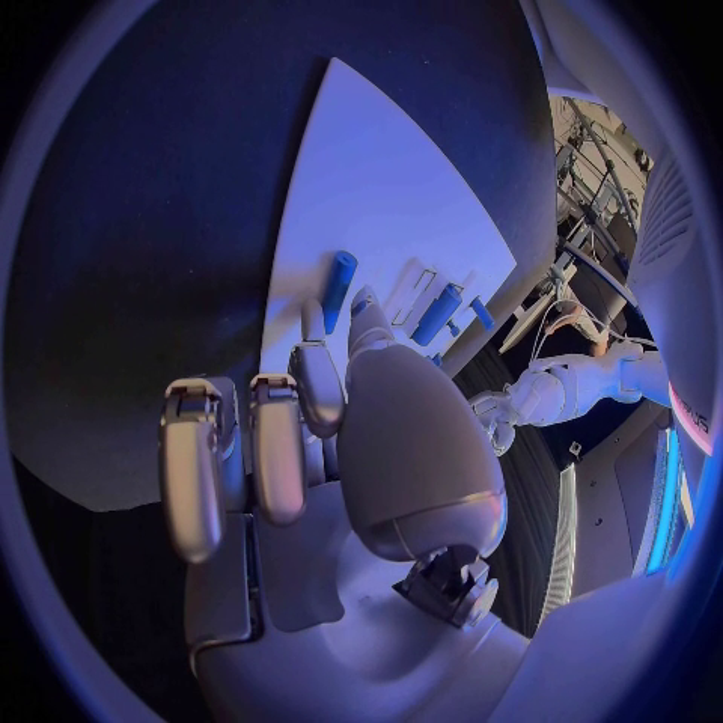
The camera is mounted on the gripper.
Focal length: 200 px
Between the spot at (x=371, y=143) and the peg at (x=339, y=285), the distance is 6.7cm.
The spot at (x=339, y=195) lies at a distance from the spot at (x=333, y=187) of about 0.5cm.
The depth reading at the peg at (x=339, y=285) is 11.9cm.
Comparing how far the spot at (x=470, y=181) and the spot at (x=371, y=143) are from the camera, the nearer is the spot at (x=371, y=143).
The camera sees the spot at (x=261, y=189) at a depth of 7.6cm.
